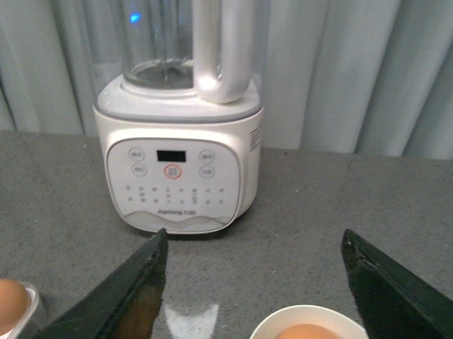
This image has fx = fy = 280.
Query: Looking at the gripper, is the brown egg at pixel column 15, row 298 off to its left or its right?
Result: left
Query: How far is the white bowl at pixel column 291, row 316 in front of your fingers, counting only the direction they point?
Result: 70 millimetres
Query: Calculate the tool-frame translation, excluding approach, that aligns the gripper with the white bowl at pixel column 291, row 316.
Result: 47 millimetres to the right, 156 millimetres down
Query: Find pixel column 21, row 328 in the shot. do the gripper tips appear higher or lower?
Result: higher
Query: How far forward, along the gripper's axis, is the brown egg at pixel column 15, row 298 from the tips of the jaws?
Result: 81 millimetres
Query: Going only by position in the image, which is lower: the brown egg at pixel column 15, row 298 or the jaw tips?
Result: the brown egg at pixel column 15, row 298
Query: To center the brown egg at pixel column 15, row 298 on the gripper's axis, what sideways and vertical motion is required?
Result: 195 millimetres to the left, 149 millimetres down
